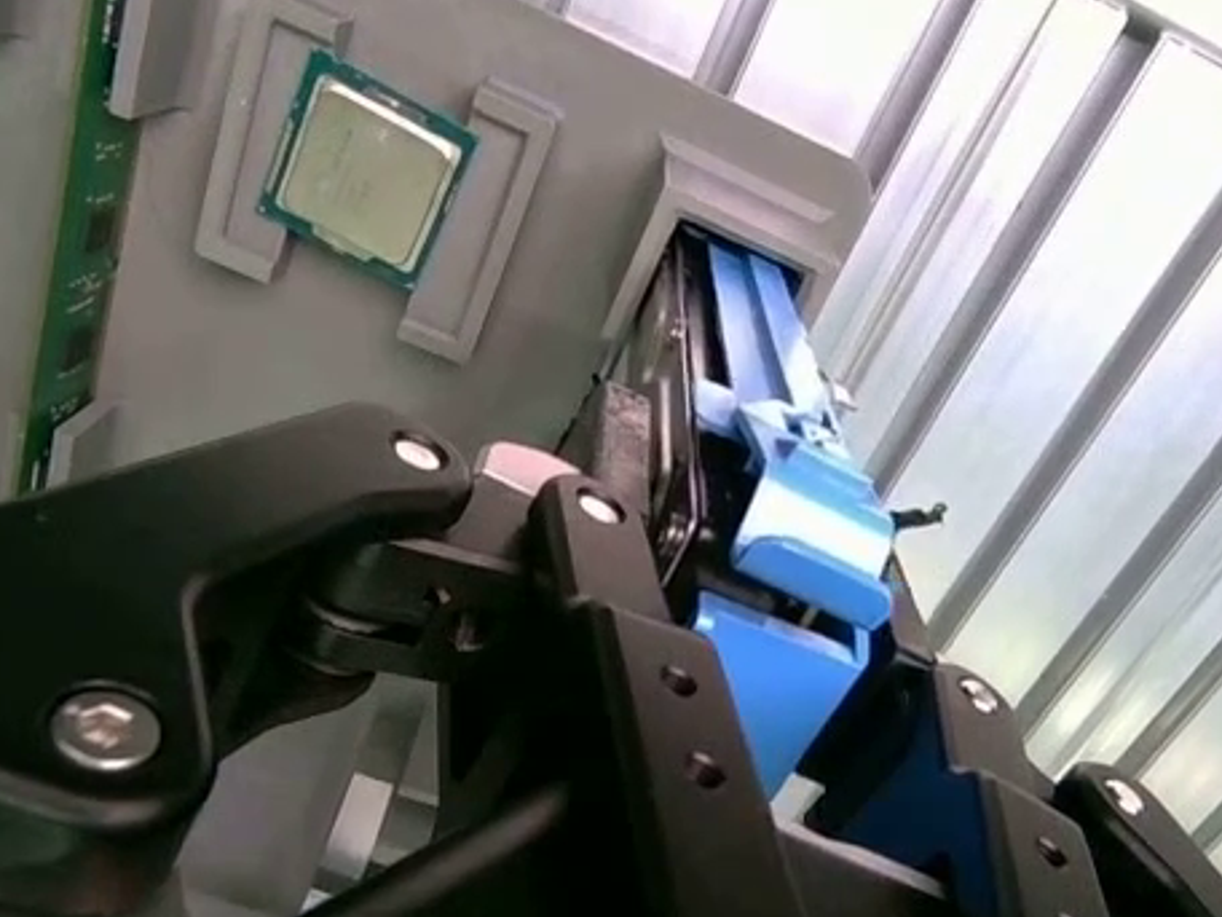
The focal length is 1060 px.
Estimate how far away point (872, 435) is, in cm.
27.4
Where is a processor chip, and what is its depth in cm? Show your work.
Position in the image: (371, 164)
Edges: (285, 129), (445, 209)
Apparent span = sqrt((445 - 285)^2 + (209 - 129)^2) = 179 px
Actual span: about 3.7 cm
Distance from the camera = focal length * actual span / apparent span = 1060 * 3.7 / 179 = 21.9 cm
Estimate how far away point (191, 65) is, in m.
0.222
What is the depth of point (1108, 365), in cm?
26.2
